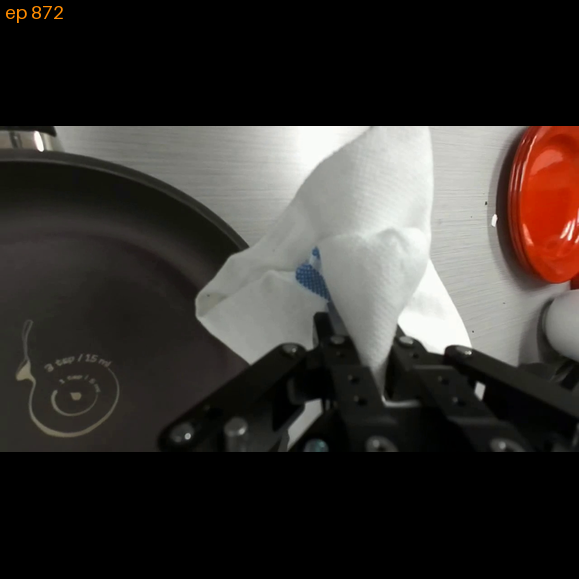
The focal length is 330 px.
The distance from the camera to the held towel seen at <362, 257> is 13.0 centimetres.
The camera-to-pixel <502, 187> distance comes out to 46.8 centimetres.
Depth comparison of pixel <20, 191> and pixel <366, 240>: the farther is pixel <20, 191>.
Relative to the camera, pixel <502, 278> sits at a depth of 48.7 centimetres.
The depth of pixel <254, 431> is 9.1 centimetres.
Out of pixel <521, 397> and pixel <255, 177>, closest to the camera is pixel <521, 397>.
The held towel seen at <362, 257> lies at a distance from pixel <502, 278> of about 45.6 centimetres.
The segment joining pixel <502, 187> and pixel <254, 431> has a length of 52.0 centimetres.
